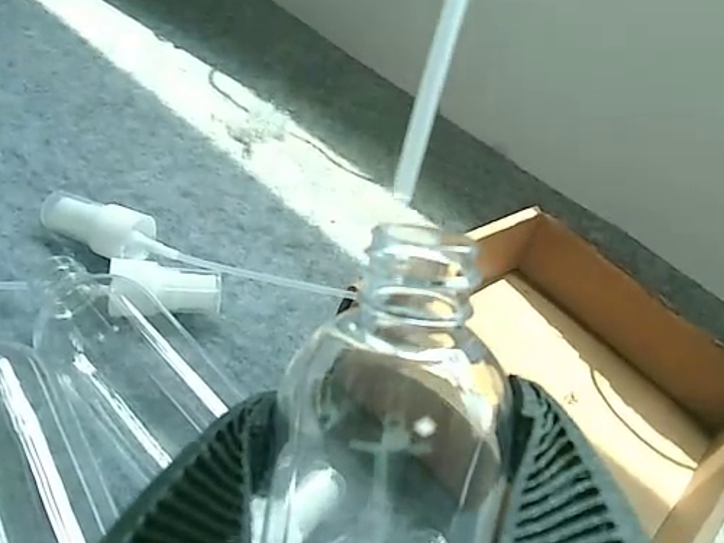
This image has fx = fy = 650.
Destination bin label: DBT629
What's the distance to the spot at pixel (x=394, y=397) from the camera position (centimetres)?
about 10.6cm

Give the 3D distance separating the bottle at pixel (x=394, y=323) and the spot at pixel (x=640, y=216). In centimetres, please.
about 38.1cm

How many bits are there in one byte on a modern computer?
There are eight bits in one byte.

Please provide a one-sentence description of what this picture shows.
A gripper with black ridged fingers holds a clear, uncapped bottle beneath a thin translucent tube, with further clear bottles and white spray tops lying to the left and an open box to the right.

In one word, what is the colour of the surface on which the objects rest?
Grey

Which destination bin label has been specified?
The specified destination bin label is DBT629.

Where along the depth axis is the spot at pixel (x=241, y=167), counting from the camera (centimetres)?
about 36.2cm

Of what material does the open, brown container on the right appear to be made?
Brown cardboard

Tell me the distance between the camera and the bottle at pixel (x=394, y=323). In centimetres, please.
about 10.9cm

